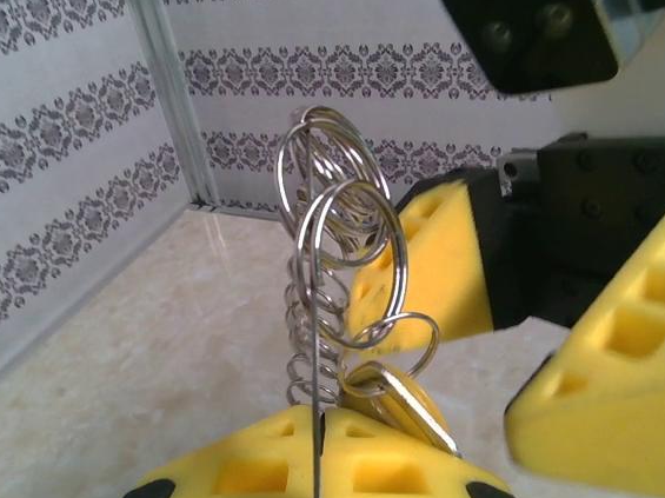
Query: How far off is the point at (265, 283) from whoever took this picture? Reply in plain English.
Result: Judging by eye, the point at (265, 283) is 61.7 centimetres from the camera.
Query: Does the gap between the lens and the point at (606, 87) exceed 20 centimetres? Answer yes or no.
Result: No.
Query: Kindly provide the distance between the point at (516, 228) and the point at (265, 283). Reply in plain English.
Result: In the real scene, the point at (516, 228) and the point at (265, 283) are separated by 47.8 centimetres, point to point.
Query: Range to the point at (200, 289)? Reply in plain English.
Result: The point at (200, 289) lies at roughly 62.1 centimetres from the camera.
